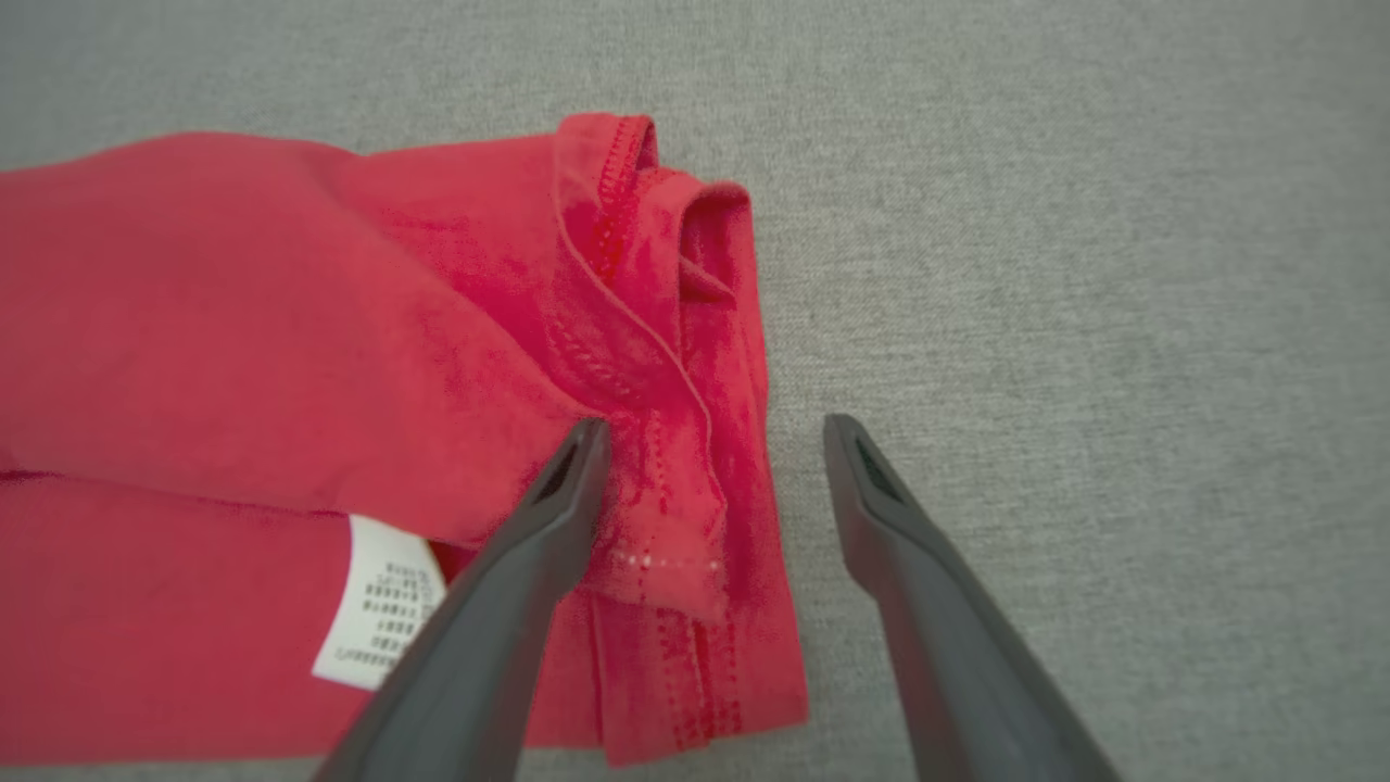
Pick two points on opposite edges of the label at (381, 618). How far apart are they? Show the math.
Actual size ≈ 2.9 cm
Endpoints: (364, 688), (403, 531)
Size in the image = √((403 − 364)² + (688 − 531)²) = 162 px
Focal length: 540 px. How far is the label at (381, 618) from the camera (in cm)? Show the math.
Distance = focal length × actual size / size in the image = 540 × 2.9 / 162 = 9.7 cm
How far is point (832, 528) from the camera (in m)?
0.104
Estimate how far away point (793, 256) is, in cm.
12.5
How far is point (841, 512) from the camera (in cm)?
9.1
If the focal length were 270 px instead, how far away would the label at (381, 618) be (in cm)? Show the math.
Distance = focal length × actual size / size in the image = 270 × 2.9 / 162 = 4.8 cm
